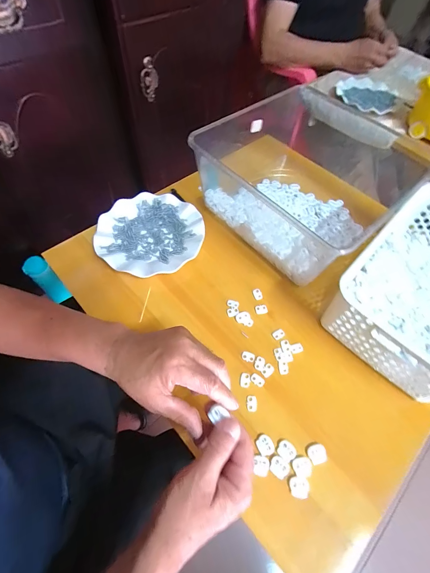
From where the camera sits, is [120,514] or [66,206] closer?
[120,514]

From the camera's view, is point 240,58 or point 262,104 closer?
point 262,104

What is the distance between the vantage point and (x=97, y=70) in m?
0.593

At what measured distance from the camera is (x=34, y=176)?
2.118 ft

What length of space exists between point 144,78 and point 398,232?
665mm

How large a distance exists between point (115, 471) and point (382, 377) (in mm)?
418

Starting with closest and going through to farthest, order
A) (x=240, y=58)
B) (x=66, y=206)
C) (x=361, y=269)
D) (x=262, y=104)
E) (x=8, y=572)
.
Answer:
(x=8, y=572) < (x=361, y=269) < (x=262, y=104) < (x=66, y=206) < (x=240, y=58)

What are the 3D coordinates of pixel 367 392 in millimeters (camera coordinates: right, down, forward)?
(212, 147, 375)

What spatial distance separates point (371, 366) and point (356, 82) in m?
0.883

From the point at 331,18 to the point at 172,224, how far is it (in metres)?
1.046

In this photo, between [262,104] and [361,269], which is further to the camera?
[262,104]

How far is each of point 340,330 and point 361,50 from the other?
963 millimetres

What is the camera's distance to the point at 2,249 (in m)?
0.707

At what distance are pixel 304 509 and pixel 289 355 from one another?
182 millimetres

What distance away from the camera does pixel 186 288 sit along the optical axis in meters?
0.454

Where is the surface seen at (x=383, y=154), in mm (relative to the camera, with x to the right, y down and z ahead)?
(522, -410, 841)

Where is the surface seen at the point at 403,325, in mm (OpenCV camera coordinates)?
(281, 59, 403)

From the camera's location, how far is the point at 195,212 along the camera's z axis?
50.5 centimetres

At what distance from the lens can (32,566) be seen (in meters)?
0.276

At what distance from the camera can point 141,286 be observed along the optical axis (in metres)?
0.455

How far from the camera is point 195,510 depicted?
0.755 ft

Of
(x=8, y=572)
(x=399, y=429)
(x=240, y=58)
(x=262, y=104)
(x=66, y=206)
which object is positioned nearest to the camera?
(x=8, y=572)

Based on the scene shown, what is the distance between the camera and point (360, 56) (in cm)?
85.8
